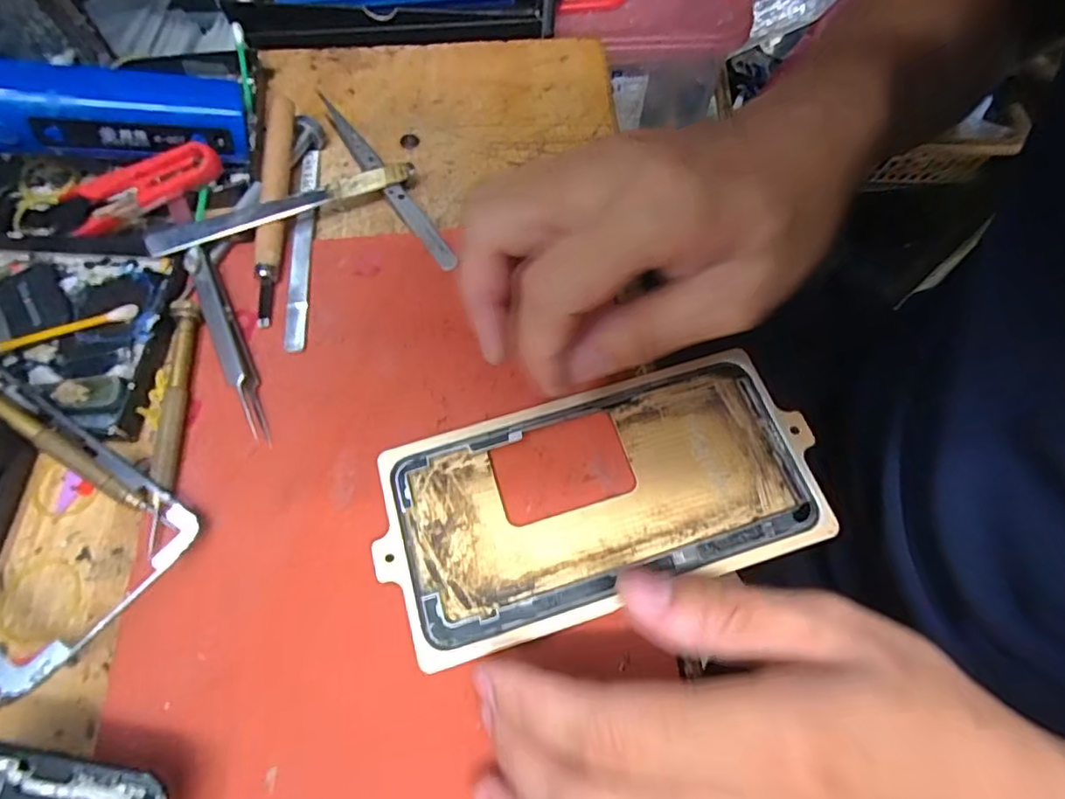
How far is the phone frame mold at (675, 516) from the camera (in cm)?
22.3
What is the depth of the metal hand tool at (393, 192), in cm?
29.6
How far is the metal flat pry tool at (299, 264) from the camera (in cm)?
27.9
